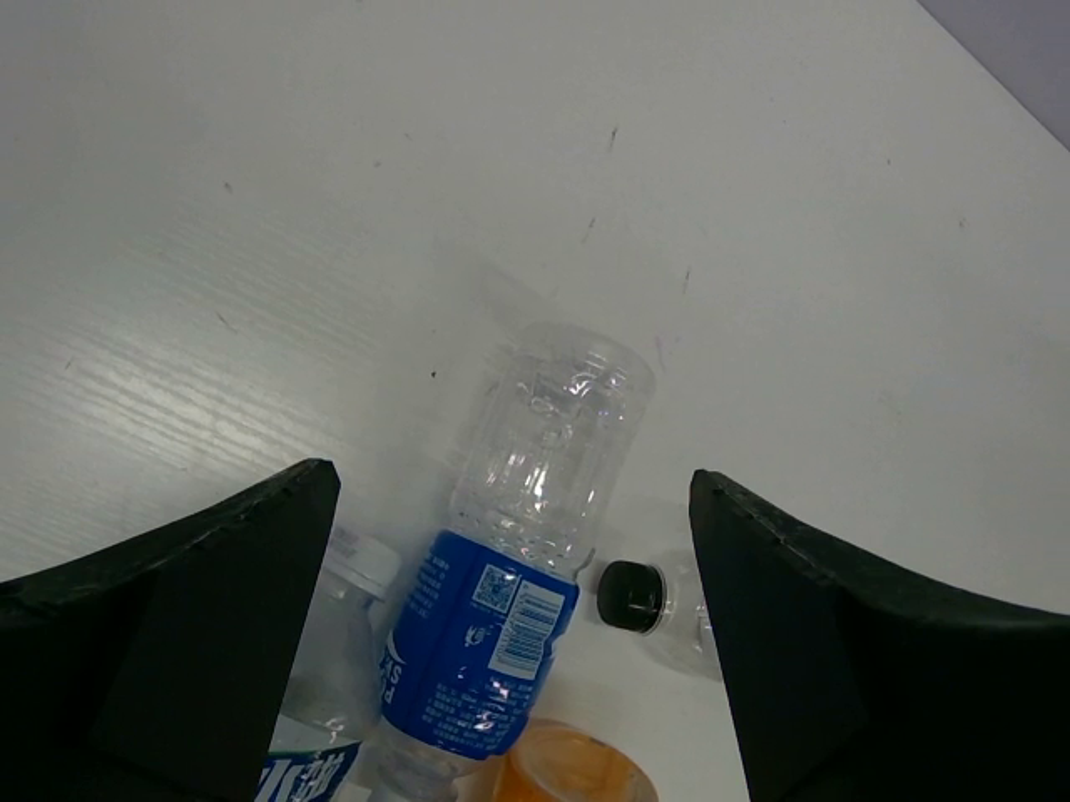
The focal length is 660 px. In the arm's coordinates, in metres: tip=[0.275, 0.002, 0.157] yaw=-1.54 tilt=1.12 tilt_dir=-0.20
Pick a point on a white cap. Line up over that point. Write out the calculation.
White cap: pixel (358, 558)
Where the gripper would land: (372, 500)
Gap right in the image ≈ -0.013 m
Gap up in the image ≈ -0.023 m
Image right, in the arm's axes = (cos(yaw), sin(yaw)) = (cos(-1.54), sin(-1.54)) = (0.031, -1.000)
Image up, in the arm's axes = (-sin(yaw), cos(yaw)) = (1.000, 0.031)
Move = gap right × image right + gap up × image up = -0.013 × (0.031, -1.000) + (-0.023) × (1.000, 0.031) = (-0.023, 0.012) m
New position = tip + move = (0.275, 0.002) + (-0.023, 0.012) = (0.252, 0.014) m
Length of the move = √((-0.023)² + 0.012²) = 0.026 m
Lined up already (within 0.02 m)? 0.026 ≥ 0.02, so no
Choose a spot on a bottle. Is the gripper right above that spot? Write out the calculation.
Bottle: pixel (492, 600)
Where the gripper would land: (372, 500)
Gap right in the image ≈ 0.032 m
Gap up in the image ≈ -0.036 m
Image right, in the arm's axes = (cos(yaw), sin(yaw)) = (cos(-1.54), sin(-1.54)) = (0.031, -1.000)
Image up, in the arm's axes = (-sin(yaw), cos(yaw)) = (1.000, 0.031)
Move = gap right × image right + gap up × image up = 0.032 × (0.031, -1.000) + (-0.036) × (1.000, 0.031) = (-0.035, -0.033) m
New position = tip + move = (0.275, 0.002) + (-0.035, -0.033) = (0.240, -0.031) m
Length of the move = √((-0.035)² + (-0.033)²) = 0.048 m
Lined up (within 0.02 m)? 0.048 ≥ 0.02, so no
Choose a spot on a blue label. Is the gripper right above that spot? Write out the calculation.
Blue label: pixel (470, 644)
Where the gripper would land: (372, 500)
Gap right in the image ≈ 0.025 m
Gap up in the image ≈ -0.051 m
Image right, in the arm's axes = (cos(yaw), sin(yaw)) = (cos(-1.54), sin(-1.54)) = (0.031, -1.000)
Image up, in the arm's axes = (-sin(yaw), cos(yaw)) = (1.000, 0.031)
Move = gap right × image right + gap up × image up = 0.025 × (0.031, -1.000) + (-0.051) × (1.000, 0.031) = (-0.050, -0.027) m
New position = tip + move = (0.275, 0.002) + (-0.050, -0.027) = (0.225, -0.025) m
Length of the move = √((-0.050)² + (-0.027)²) = 0.057 m
Lined up (within 0.02 m)? 0.057 ≥ 0.02, so no
